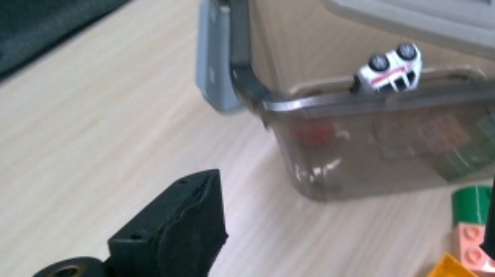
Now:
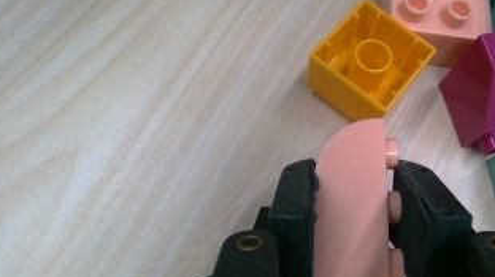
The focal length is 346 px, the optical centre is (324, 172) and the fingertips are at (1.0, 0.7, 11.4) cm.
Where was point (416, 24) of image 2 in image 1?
[476, 266]
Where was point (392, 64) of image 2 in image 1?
out of view
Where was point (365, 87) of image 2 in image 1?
out of view
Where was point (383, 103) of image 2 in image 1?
out of view
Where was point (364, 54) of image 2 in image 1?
out of view
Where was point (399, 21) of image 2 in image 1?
[466, 266]
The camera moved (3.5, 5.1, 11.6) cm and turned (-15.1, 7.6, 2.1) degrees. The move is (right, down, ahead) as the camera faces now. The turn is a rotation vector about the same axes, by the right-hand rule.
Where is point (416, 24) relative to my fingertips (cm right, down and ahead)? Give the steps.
In image 1: (476, 266)
Lens distortion: small
Corrected for the turn = (476, 266) rotated by (15.1, -7.6, -2.1) degrees = (421, 166)
Parallax in y = 166 - 24 = 142 px
Pixels from centre = 166 - 172 = -6 px
Depth = (focal length × move down - pixels from centre × move ahead) / parallax = (346 × 5.1 - (-6) × 11.6) / 142 = (1764.6 - (-69.6)) / 142 = 1834.2 / 142 = 12.9 cm
Right of the camera = (x - centre x) × depth / focal length = (416 - 324) × 12.9 / 346 = 3.4 cm
Down from the camera = (y - centre y) × depth / focal length = (24 - 172) × 12.9 / 346 = -5.5 cm
From the fingertips = (right, down, depth) - fingertips = (3.4, -5.5, 12.9) - (1.0, 0.7, 11.4) = (2.4, -6.2, 1.5) cm
Between the fingers? no
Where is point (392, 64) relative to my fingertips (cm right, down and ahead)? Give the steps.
In image 1: out of view, so can't triangulate
Estimated depth ≈ 12.8 cm
Right of the camera = (x - centre x) × depth / focal length = (392 - 324) × 12.8 / 346 = 2.5 cm
Down from the camera = (y - centre y) × depth / focal length = (64 - 172) × 12.8 / 346 = -4.0 cm
From the fingertips = (right, down, depth) - fingertips = (2.5, -4.0, 12.8) - (1.0, 0.7, 11.4) = (1.5, -4.7, 1.4) cm
Between the fingers? no
